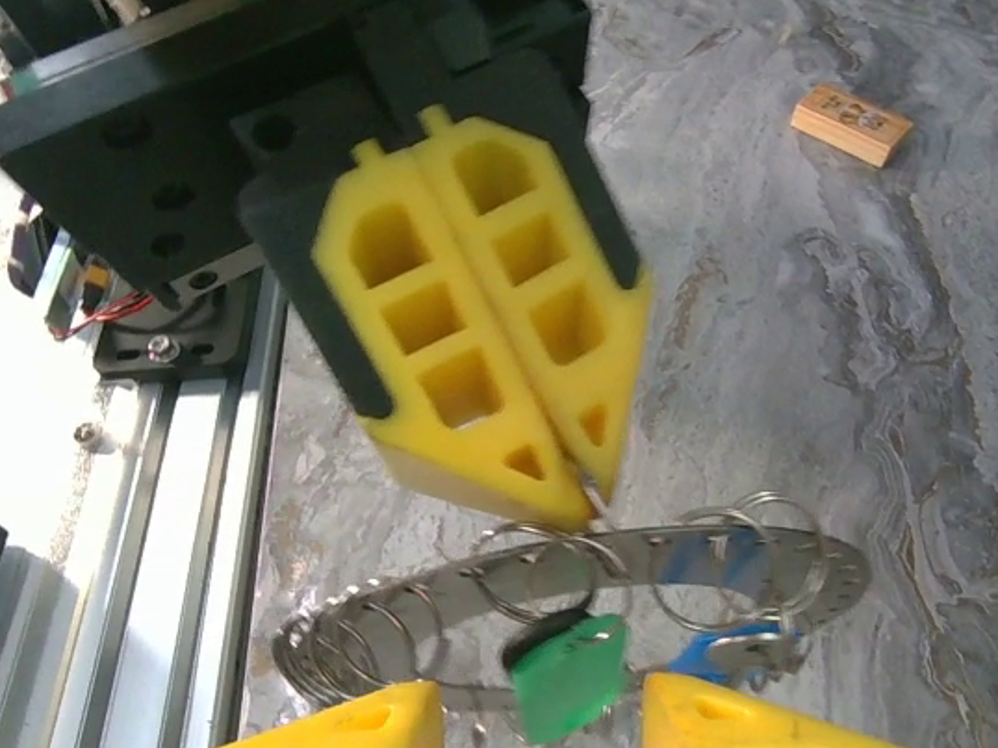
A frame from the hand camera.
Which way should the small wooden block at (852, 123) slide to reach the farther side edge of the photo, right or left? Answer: left
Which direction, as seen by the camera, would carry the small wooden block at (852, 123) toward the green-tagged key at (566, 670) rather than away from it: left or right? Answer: left
